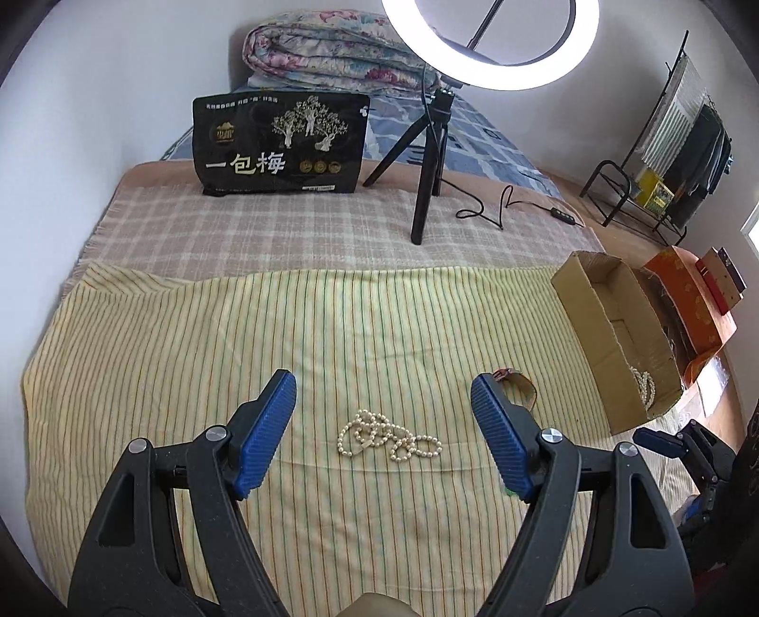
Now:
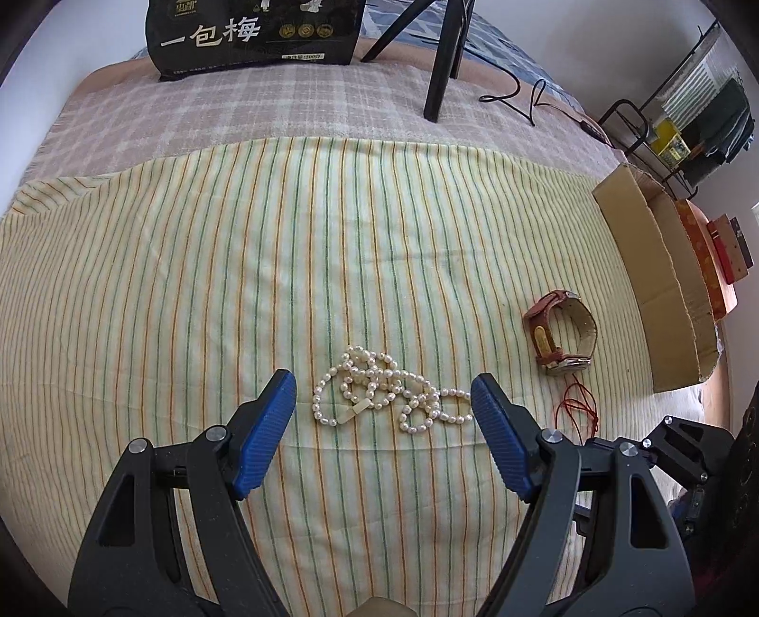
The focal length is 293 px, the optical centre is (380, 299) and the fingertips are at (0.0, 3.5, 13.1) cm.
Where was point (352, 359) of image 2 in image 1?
[361, 417]
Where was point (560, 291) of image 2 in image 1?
[503, 369]
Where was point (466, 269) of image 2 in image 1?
[435, 361]
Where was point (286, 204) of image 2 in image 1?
[317, 321]
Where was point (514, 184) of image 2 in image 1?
[476, 291]
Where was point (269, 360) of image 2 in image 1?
[311, 417]
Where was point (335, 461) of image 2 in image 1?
[350, 478]
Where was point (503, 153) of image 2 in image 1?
[469, 266]
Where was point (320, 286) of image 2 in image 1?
[341, 375]
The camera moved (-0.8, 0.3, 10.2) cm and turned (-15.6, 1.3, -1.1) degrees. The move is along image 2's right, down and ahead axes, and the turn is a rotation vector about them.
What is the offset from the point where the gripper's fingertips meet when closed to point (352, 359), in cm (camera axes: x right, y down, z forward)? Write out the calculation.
Same point in image 1: (361, 417)
Lens distortion: too large to triangulate
Estimated depth: about 14.1 cm
Right of the camera = (x - centre x) * depth / focal length = (352 - 380) * 14.1 / 293 = -1.3 cm
Down from the camera = (y - centre y) * depth / focal length = (359 - 299) * 14.1 / 293 = 2.9 cm
From the fingertips = (right, down, depth) - fingertips = (-1.3, 2.9, 14.1) - (0.0, 3.5, 13.1) = (-1.3, -0.6, 1.0) cm
Would closing now pinch that exact spot? maybe
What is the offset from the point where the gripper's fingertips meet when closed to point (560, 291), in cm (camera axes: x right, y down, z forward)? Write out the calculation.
Same point in image 1: (503, 369)
Lens distortion: too large to triangulate
Estimated depth: about 17.0 cm
Right of the camera: about 12.1 cm
Down from the camera: about -0.5 cm
From the fingertips = (right, down, depth) - fingertips = (12.1, -0.5, 17.0) - (0.0, 3.5, 13.1) = (12.1, -4.0, 3.9) cm
Would closing now pinch that exact spot? no
